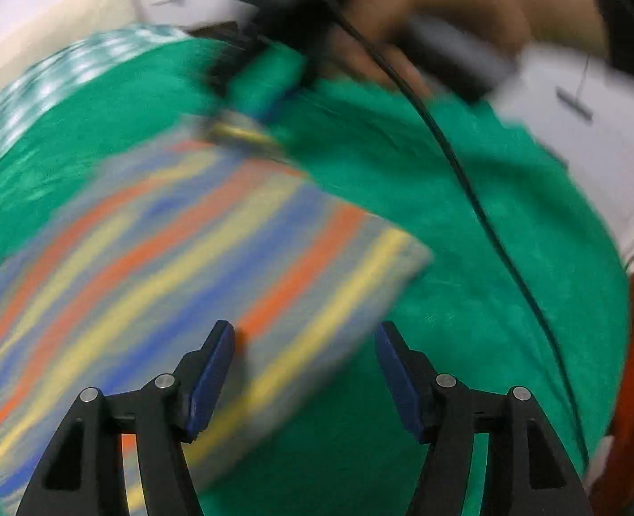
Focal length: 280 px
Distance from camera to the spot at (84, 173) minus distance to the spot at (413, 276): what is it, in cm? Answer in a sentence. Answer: Along the viewing axis, the spot at (84, 173) lies beyond the spot at (413, 276) by 5.5 centimetres.
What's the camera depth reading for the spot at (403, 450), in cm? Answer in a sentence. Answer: The camera is separated from the spot at (403, 450) by 10.6 centimetres.
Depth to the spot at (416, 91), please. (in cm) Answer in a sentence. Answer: The z-distance from the camera to the spot at (416, 91) is 13.2 centimetres.
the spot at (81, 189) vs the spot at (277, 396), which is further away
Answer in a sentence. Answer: In terms of distance to the camera, between the spot at (81, 189) and the spot at (277, 396) the larger belongs to the spot at (81, 189).
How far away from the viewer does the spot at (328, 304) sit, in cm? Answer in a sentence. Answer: The distance between the lens and the spot at (328, 304) is 14.9 centimetres.
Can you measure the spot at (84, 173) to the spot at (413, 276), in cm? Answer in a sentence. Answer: Between the spot at (84, 173) and the spot at (413, 276), the distance is 33.6 centimetres.
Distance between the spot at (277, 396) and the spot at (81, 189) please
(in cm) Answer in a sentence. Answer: A string stretched from the spot at (277, 396) to the spot at (81, 189) would measure 26.9 centimetres.
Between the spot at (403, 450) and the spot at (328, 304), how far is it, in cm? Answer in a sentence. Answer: The vector from the spot at (328, 304) to the spot at (403, 450) has a length of 8.8 centimetres.
